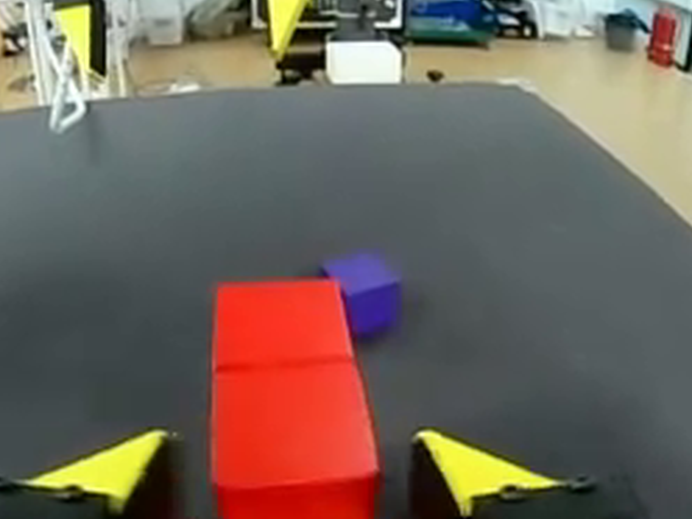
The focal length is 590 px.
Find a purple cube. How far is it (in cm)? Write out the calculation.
Pixel: (366, 283)
Edge pixels: (352, 254), (384, 328)
Span in pixels = √((384 − 352)² + (328 − 254)²) = 81 px
True span ≈ 4.2 cm
Distance from the camera = focal length × true span / span in pixels = 590 × 4.2 / 81 = 30.6 cm
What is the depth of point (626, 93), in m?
3.096
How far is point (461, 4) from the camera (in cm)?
389.5
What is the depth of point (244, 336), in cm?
13.0
